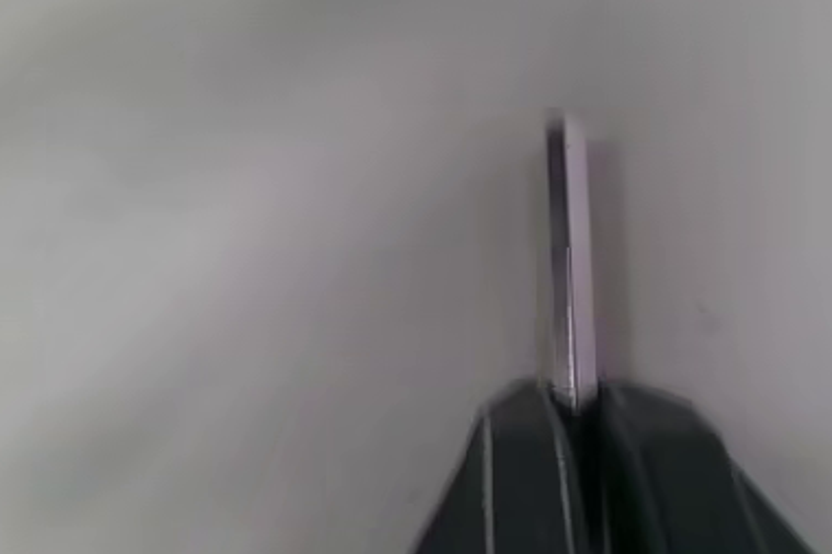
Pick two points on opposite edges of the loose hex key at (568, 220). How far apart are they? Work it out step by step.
Actual size ≈ 3.5 cm
Edge pixels: (563, 114), (579, 403)
Size in the image = sqrt((579 - 563)^2 + (403 - 114)^2) = 289 px
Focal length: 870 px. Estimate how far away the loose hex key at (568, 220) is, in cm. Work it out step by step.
Depth = focal length * actual size / size in the image = 870 * 3.5 / 289 = 10.5 cm
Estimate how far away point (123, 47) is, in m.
0.106
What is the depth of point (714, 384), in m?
0.097
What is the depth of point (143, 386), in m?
0.098
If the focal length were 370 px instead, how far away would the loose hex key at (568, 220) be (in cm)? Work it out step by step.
Depth = focal length * actual size / size in the image = 370 * 3.5 / 289 = 4.5 cm
